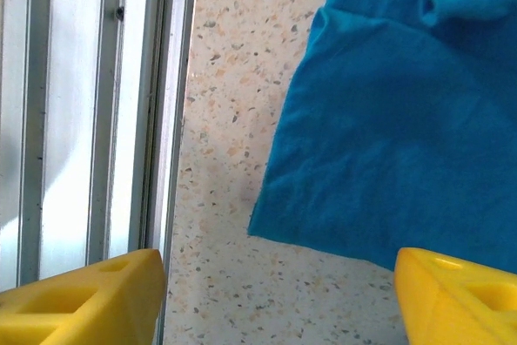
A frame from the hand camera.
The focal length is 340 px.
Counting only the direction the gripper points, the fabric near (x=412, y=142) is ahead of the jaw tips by 6 cm.
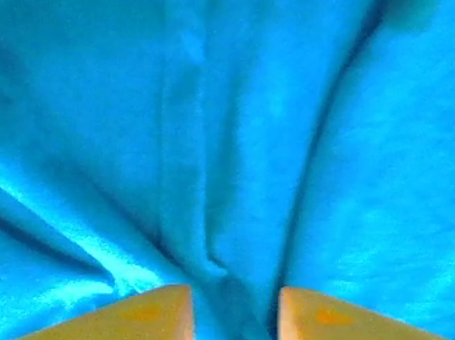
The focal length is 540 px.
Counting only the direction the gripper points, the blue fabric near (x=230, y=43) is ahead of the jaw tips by 10 cm.
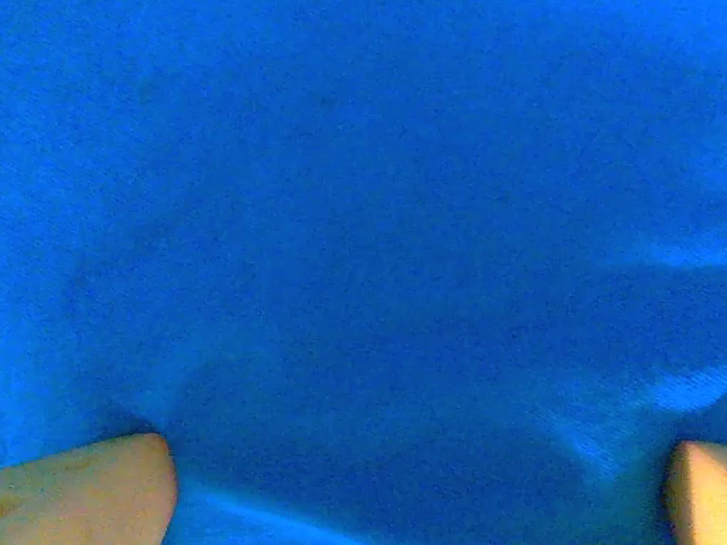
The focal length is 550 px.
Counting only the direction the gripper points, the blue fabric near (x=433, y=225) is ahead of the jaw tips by 1 cm.
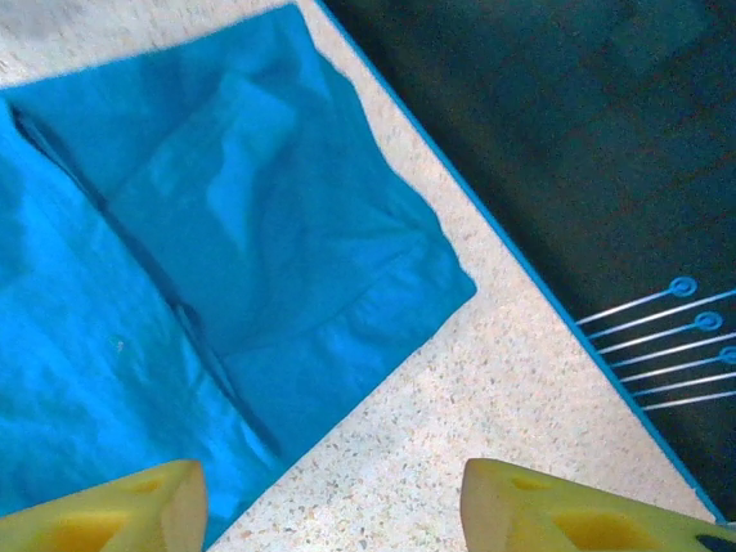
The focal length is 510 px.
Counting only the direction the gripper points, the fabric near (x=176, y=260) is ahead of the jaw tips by 18 cm.
